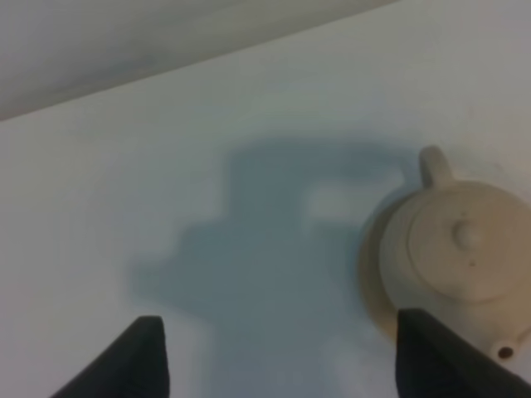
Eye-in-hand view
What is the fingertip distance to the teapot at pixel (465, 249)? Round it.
Close to 6 inches.
